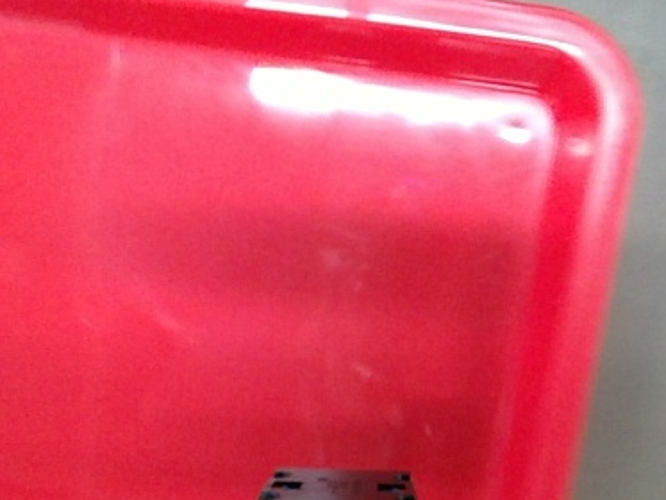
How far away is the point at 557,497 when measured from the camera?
247 millimetres

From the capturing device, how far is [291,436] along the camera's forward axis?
0.287 m

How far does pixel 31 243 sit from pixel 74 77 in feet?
0.226

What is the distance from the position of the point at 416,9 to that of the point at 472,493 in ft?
0.620

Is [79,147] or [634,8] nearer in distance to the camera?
[634,8]

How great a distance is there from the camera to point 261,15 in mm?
244

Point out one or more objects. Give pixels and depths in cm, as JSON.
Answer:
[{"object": "red tray", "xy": [570, 99], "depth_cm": 24.3}]

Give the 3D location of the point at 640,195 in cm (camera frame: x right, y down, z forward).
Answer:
(11.7, -2.1, 25.8)

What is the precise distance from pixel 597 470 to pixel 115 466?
205mm

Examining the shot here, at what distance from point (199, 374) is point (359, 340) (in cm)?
6.9

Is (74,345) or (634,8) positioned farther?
(74,345)

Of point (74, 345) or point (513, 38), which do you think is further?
point (74, 345)

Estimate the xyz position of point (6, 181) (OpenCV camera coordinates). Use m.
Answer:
(-0.131, -0.027, 0.289)

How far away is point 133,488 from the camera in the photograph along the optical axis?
29.9cm

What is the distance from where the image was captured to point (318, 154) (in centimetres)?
27.1

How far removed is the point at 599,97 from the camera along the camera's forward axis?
22.9 centimetres

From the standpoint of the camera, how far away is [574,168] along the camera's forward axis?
0.244 meters

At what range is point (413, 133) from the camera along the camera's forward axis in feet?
0.869
